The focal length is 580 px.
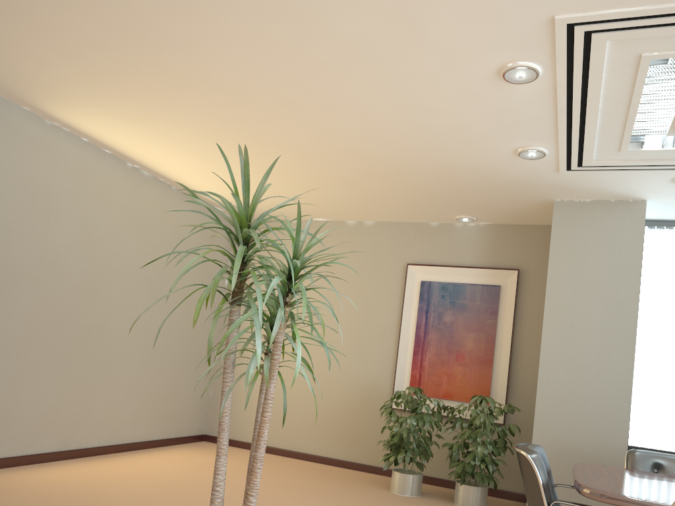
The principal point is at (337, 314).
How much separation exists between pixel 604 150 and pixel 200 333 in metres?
5.11

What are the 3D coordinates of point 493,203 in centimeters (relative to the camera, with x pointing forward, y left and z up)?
(593, -159, 114)

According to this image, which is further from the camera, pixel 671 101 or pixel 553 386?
pixel 553 386

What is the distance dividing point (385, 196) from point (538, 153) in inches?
77.8

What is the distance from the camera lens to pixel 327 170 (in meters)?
5.53

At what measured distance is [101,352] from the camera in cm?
592

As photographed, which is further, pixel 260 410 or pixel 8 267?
pixel 8 267

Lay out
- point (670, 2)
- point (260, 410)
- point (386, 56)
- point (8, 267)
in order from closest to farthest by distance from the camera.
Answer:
point (260, 410) < point (670, 2) < point (386, 56) < point (8, 267)

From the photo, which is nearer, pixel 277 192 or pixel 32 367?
pixel 32 367

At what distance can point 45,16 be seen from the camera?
11.2 ft

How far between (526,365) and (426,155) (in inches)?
109

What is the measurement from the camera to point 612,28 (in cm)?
286

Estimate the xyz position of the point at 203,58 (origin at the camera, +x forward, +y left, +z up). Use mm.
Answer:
(3681, 850, 1625)

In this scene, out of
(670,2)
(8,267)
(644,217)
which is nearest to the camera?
(670,2)

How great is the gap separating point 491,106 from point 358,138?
118 cm

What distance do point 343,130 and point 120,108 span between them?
1.79 metres

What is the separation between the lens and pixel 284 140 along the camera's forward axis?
4897 mm

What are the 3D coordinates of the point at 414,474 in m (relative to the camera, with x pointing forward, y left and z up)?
(5.99, -0.80, -1.64)

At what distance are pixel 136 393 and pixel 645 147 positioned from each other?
5.42 metres

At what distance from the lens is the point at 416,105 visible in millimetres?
3978

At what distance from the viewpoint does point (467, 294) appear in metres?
6.67

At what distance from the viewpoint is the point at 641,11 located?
2.72 metres

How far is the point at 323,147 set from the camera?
4970mm
